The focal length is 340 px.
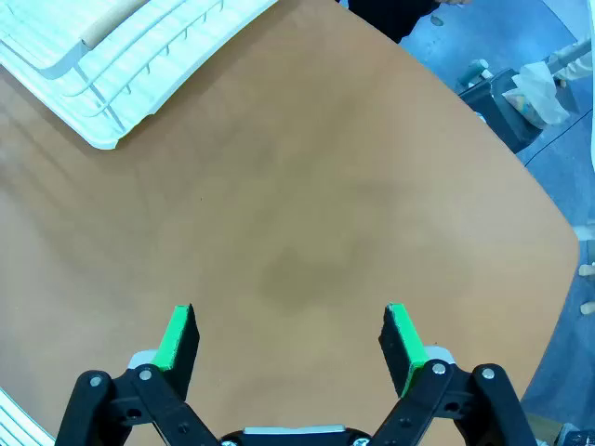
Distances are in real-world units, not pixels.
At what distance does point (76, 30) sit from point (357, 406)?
52.0cm

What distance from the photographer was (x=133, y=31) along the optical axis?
0.298 meters

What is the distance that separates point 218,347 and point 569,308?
1.896m

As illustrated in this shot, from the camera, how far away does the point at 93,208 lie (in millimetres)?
275

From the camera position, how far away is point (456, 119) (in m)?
0.359

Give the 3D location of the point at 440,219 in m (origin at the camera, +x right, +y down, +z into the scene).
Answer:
(0.150, -0.011, 0.337)

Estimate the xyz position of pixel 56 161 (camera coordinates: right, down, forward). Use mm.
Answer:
(-241, -69, 271)

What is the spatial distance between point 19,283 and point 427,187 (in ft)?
1.420

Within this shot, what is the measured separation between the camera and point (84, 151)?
0.911ft

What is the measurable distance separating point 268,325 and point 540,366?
169.1 centimetres

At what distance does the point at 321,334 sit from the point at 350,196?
0.439ft

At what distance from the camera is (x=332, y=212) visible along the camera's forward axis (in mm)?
316

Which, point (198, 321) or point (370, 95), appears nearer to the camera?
point (198, 321)

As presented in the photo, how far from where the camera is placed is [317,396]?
0.293 metres

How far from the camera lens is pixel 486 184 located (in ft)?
1.165

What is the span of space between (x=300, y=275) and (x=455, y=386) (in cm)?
21.8

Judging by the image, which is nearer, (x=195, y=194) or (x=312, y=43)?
(x=195, y=194)

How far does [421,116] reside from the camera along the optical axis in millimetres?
348

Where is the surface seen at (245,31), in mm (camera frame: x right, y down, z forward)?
(-57, -218, 323)

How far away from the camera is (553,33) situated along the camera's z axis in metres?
1.586
